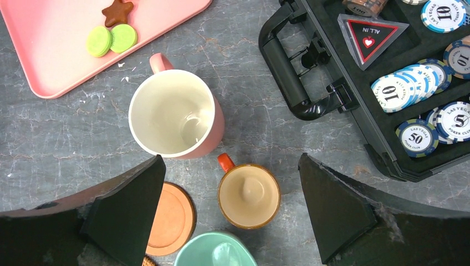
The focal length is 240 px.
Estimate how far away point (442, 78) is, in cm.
24.7
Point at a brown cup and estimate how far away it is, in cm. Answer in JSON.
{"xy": [249, 193], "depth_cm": 28.4}
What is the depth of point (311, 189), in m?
0.125
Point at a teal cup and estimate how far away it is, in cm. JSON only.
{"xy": [214, 249], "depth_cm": 28.7}
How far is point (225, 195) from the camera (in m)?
0.253
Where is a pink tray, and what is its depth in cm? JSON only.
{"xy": [49, 24], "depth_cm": 37.2}
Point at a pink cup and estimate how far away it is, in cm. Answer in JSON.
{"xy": [177, 122], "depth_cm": 30.1}
